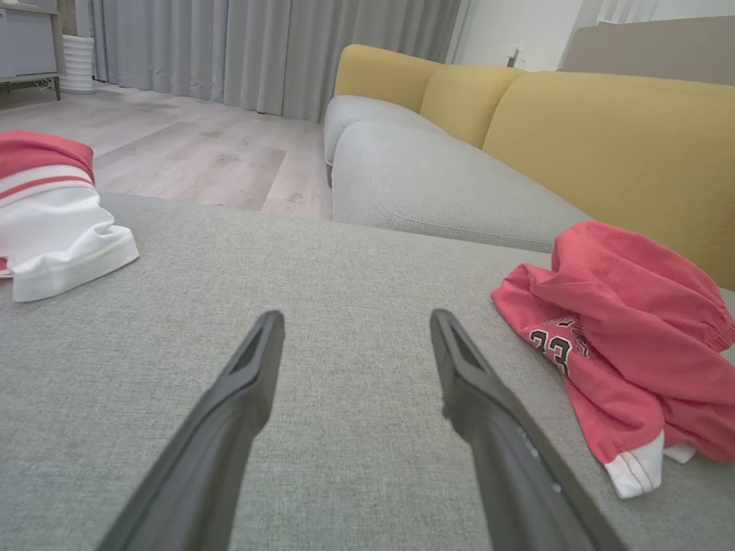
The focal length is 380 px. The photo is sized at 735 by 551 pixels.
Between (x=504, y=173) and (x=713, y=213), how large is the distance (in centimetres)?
46.5

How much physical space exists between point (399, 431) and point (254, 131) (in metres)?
2.812

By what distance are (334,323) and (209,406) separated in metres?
0.182

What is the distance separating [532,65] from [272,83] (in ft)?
7.515

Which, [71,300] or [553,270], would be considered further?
[553,270]

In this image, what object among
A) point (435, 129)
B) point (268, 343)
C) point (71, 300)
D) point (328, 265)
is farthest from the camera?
point (435, 129)

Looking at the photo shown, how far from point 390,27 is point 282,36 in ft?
3.056

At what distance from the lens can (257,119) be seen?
10.054 feet

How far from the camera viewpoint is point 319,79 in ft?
11.229

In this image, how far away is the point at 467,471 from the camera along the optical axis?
180mm

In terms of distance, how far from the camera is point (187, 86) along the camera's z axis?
332.2 centimetres

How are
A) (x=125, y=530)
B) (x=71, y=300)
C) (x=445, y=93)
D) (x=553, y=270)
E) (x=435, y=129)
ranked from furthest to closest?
1. (x=445, y=93)
2. (x=435, y=129)
3. (x=553, y=270)
4. (x=71, y=300)
5. (x=125, y=530)

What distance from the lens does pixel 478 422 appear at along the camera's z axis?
3.04 inches

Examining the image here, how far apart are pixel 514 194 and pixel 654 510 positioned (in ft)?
2.364

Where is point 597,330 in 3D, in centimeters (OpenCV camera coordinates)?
(13.9, 3.3, 22.7)

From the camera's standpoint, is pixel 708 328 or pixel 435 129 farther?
pixel 435 129

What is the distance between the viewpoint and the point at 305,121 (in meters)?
3.515

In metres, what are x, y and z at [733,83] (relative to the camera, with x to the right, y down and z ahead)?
(0.951, -0.500, 0.966)

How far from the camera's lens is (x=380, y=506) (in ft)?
0.519

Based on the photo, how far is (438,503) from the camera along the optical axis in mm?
165

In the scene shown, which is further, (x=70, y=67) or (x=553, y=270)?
(x=70, y=67)

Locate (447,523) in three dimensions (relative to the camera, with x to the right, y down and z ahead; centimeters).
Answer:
(3.5, 10.9, 15.9)

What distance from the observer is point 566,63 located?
1706mm
